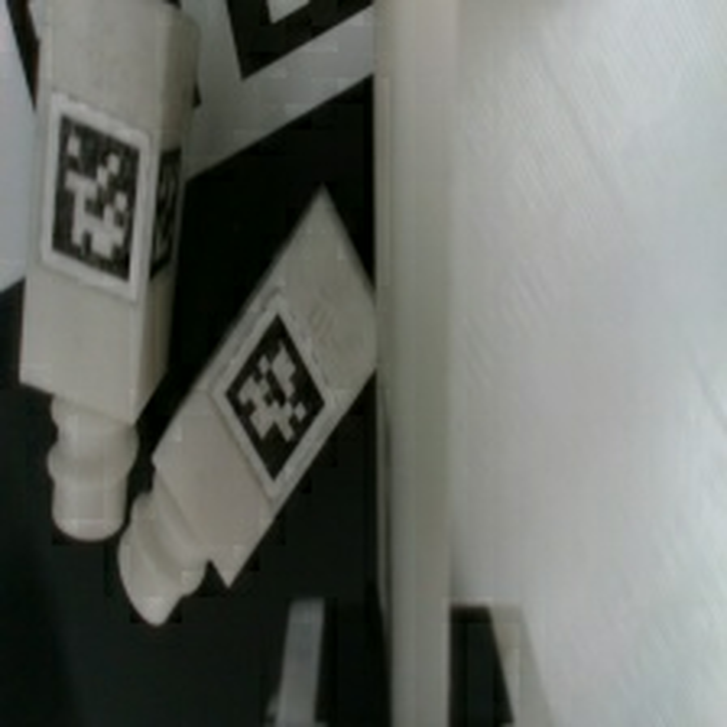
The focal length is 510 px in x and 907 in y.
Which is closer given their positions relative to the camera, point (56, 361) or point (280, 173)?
point (56, 361)

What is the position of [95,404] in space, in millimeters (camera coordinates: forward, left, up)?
(139, 73, -7)

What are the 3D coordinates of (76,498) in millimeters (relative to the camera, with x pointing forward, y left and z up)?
(146, 83, -22)

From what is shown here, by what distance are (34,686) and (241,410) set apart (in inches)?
4.27

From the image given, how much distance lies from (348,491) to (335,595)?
2.3 centimetres

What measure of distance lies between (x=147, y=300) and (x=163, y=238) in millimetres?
14

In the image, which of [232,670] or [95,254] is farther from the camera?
[232,670]

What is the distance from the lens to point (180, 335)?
16.8 cm

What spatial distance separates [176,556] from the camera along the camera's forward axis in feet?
0.499

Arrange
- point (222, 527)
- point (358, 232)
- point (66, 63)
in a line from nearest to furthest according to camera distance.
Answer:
point (66, 63) < point (222, 527) < point (358, 232)

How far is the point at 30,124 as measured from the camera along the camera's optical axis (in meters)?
0.154

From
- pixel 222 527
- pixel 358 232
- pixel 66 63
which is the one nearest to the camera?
pixel 66 63

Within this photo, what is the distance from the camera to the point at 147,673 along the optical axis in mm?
184

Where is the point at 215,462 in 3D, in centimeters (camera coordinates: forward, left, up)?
(14.4, 4.3, -1.6)

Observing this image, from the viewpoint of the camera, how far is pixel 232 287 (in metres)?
0.166

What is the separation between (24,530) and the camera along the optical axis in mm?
173

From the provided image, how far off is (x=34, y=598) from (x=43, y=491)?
0.076 feet

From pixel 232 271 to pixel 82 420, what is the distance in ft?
0.161

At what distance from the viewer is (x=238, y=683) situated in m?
0.187

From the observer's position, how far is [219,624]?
18.3 cm

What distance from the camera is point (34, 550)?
0.175 m

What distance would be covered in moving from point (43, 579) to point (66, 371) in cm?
6.5

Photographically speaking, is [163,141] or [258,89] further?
[258,89]
